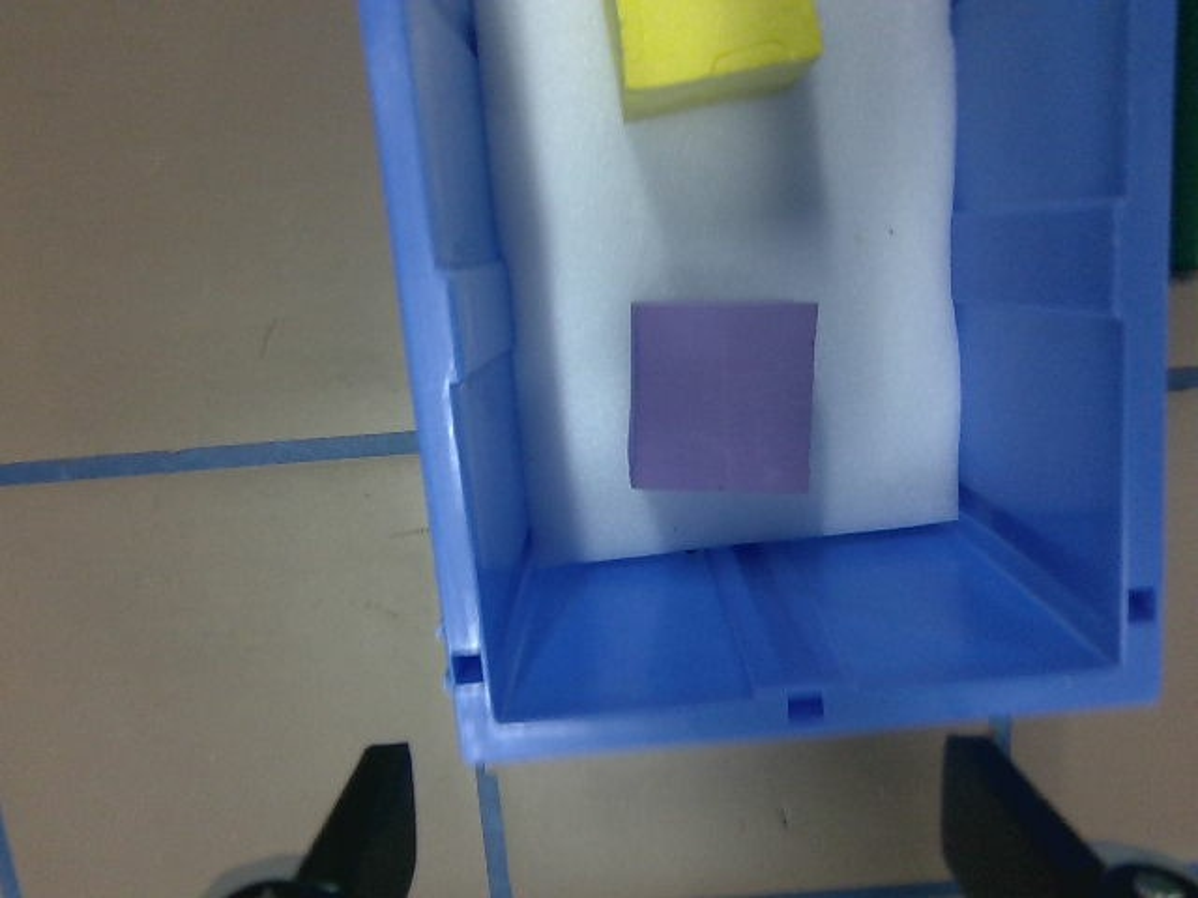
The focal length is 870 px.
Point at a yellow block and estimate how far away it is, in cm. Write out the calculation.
Pixel: (687, 51)
Edges: (622, 59), (818, 29)
Apparent size = √((818 − 622)² + (59 − 29)²) = 198 px
Real size ≈ 5.9 cm
Distance = focal length × real size / apparent size = 870 × 5.9 / 198 = 25.9 cm
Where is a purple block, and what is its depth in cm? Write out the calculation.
Pixel: (721, 369)
Edges: (720, 491), (725, 304)
Apparent size = √((725 − 720)² + (491 − 304)²) = 187 px
Real size ≈ 6.1 cm
Distance = focal length × real size / apparent size = 870 × 6.1 / 187 = 28.4 cm
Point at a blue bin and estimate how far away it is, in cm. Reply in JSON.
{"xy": [1013, 608], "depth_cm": 28.5}
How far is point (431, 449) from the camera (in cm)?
23.8
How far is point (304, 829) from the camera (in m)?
0.415
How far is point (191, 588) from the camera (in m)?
0.391
